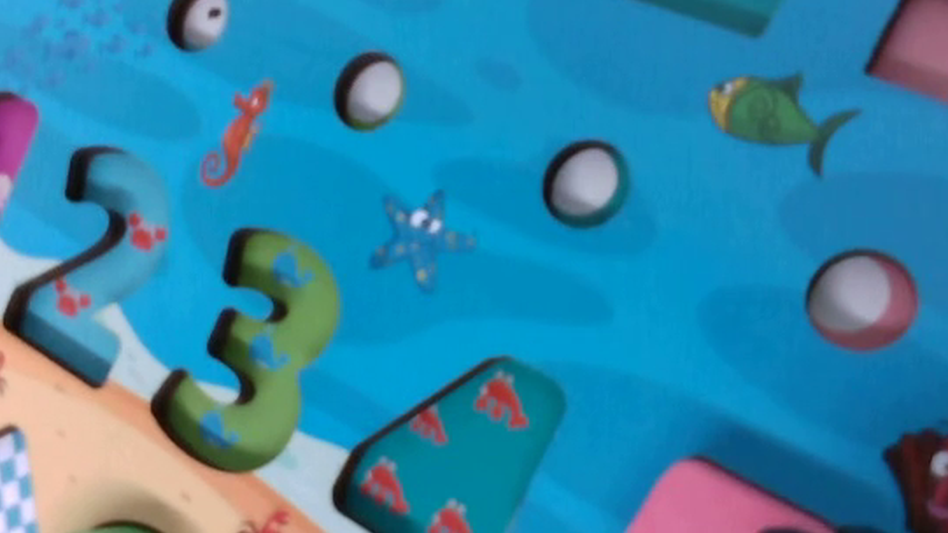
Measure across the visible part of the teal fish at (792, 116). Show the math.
True size ≈ 1.6 cm
Opposite edges: (721, 84), (833, 135)
Apparent size = sqrt((833 - 721)^2 + (135 - 84)^2) = 123 px
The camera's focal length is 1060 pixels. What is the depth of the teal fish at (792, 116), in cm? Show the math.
Depth = focal length * true size / apparent size = 1060 * 1.6 / 123 = 13.8 cm
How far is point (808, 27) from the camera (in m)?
0.14
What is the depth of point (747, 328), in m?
0.14
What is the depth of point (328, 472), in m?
0.17
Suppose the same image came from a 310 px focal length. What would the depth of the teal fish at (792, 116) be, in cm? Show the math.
Depth = focal length * true size / apparent size = 310 * 1.6 / 123 = 4.0 cm
